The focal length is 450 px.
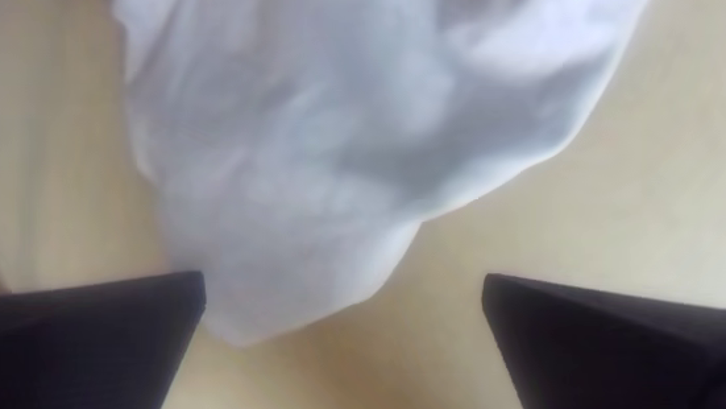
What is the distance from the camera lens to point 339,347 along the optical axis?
7.14 inches

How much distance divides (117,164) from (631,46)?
23.2 cm

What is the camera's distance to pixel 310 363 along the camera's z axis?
187mm

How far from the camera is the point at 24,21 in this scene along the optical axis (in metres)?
0.218

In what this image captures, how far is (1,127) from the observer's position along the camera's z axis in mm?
236

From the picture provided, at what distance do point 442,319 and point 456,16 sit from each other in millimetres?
111

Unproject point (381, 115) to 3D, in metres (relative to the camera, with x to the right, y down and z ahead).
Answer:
(0.006, -0.027, 0.136)

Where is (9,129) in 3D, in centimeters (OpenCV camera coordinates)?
(-23.7, -4.5, 23.3)

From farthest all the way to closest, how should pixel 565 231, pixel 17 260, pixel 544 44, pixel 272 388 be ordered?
pixel 17 260 → pixel 272 388 → pixel 565 231 → pixel 544 44

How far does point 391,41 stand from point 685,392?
126mm

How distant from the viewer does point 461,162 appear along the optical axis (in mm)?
133

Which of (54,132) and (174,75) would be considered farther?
(54,132)

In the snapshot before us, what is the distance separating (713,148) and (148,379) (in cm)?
18.5

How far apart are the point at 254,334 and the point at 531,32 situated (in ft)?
0.474

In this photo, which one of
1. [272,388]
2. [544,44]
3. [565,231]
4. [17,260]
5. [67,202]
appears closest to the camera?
[544,44]

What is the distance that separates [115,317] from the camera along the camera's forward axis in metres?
0.068

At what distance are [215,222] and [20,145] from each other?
0.192m

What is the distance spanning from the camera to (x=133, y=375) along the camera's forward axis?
7.4 cm

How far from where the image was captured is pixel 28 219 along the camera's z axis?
237mm

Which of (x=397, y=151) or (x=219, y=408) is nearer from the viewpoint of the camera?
(x=397, y=151)

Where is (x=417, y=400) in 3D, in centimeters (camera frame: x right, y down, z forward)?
(2.3, 8.2, 17.5)

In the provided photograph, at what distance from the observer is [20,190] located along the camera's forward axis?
0.775 ft

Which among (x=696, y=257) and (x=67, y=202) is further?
(x=67, y=202)
